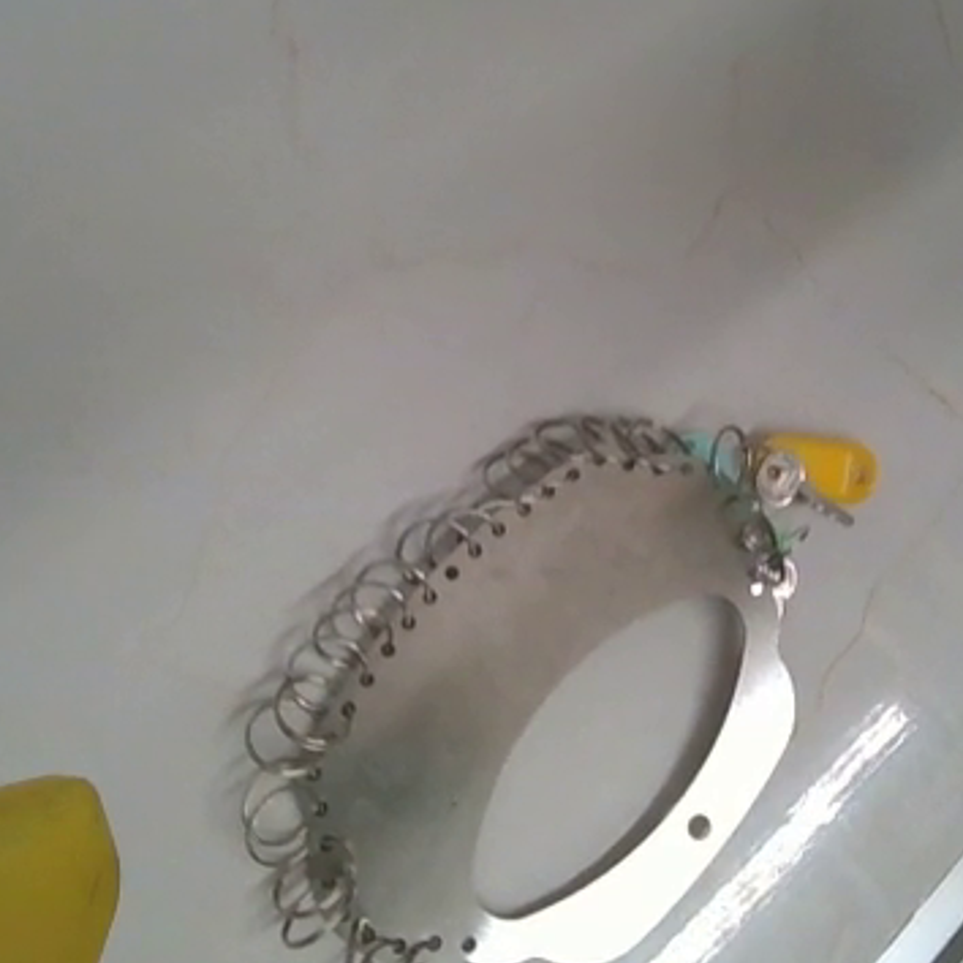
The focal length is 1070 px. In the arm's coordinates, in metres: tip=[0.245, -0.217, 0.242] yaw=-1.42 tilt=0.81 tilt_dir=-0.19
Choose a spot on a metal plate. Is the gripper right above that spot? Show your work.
Metal plate: pixel (618, 542)
Going straight down, the gripper lands at: (351, 785)
Error right in the image ≈ 0.079 m
Error up in the image ≈ 0.072 m
Image right, in the arm's axes = (cos(yaw), sin(yaw)) = (cos(-1.42), sin(-1.42)) = (0.150, -0.989)
Image up, in the arm's axes = (-sin(yaw), cos(yaw)) = (0.989, 0.150)
Move = error right * image right + error up * image up = 0.079 * (0.150, -0.989) + 0.072 * (0.989, 0.150) = (0.083, -0.067) m
Target = tip + move = (0.245, -0.217) + (0.083, -0.067) = (0.328, -0.284) m
Length of the move = sqrt(0.083^2 + (-0.067)^2) = 0.107 m
Lined up (within 0.02 m)? 0.107 >= 0.02, so no
